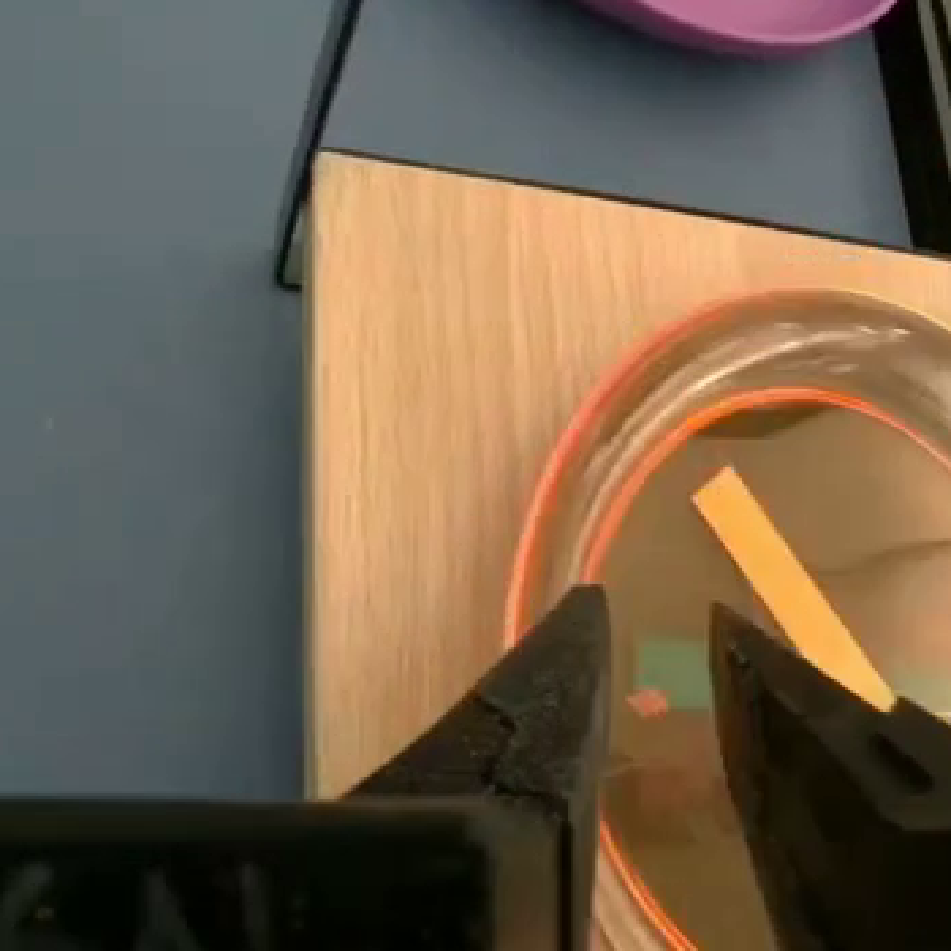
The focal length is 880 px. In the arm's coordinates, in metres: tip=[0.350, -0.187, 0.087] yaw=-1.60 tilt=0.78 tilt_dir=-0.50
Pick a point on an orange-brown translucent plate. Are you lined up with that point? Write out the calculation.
Orange-brown translucent plate: pixel (857, 626)
Spot straight below the gripper: (429, 676)
Error right in the picture ≈ 0.072 m
Error up in the picture ≈ 0.009 m
Picture right, in the arm's axes = (cos(yaw), sin(yaw)) = (cos(-1.60), sin(-1.60)) = (-0.029, -1.000)
Picture up, in the arm's axes = (-sin(yaw), cos(yaw)) = (1.000, -0.029)
Move = error right × picture right + error up × picture up = 0.072 × (-0.029, -1.000) + 0.009 × (1.000, -0.029) = (0.007, -0.072) m
New position = tip + move = (0.350, -0.187) + (0.007, -0.072) = (0.357, -0.259) m
Length of the move = √(0.007² + (-0.072)²) = 0.072 m
Lined up (within 0.02 m)? 0.072 ≥ 0.02, so no
